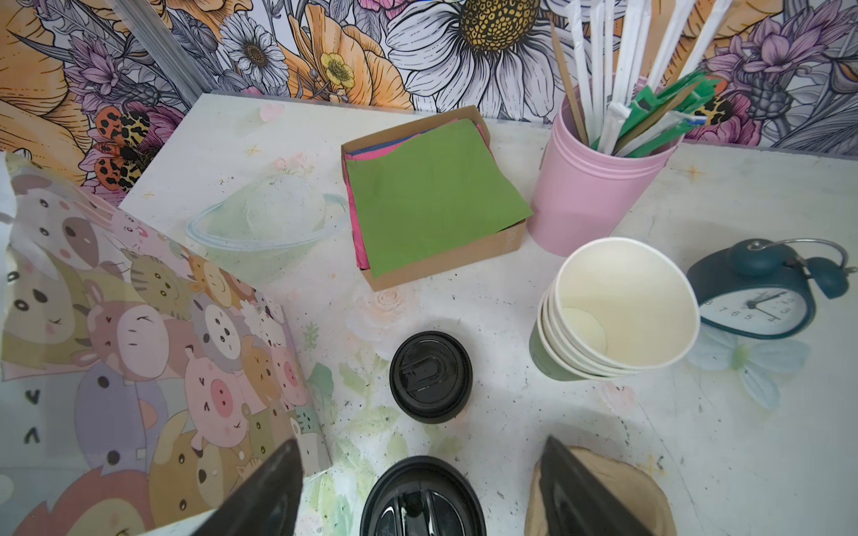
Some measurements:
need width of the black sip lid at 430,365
It's about 3 inches across.

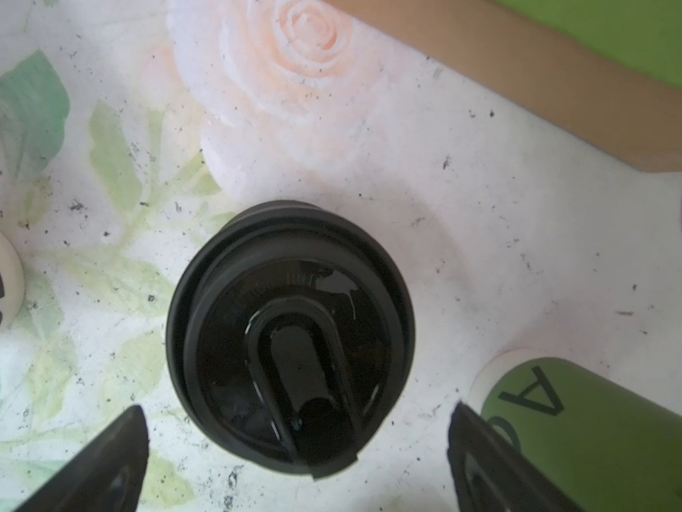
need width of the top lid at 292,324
It's about 3 inches across.

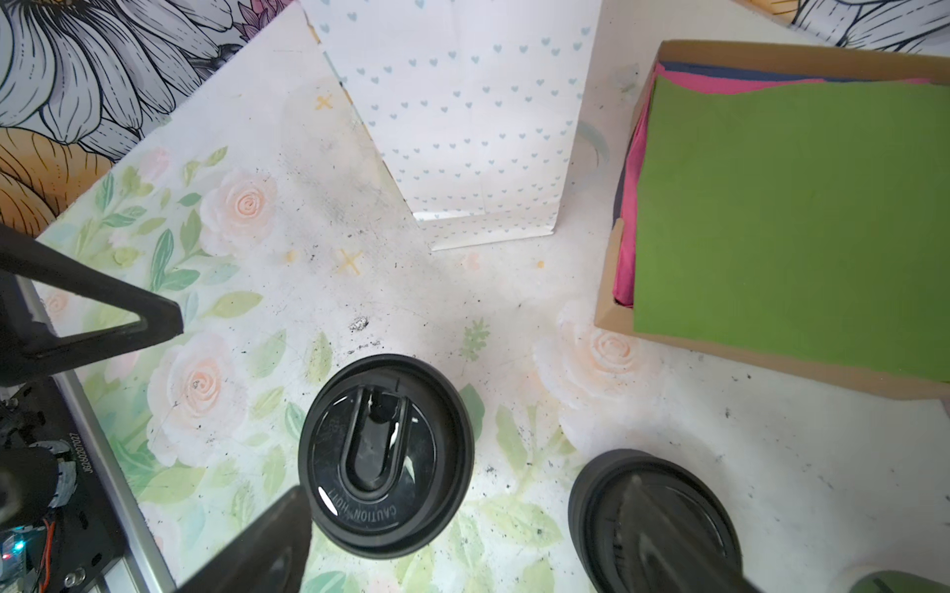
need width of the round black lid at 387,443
It's about 3 inches across.

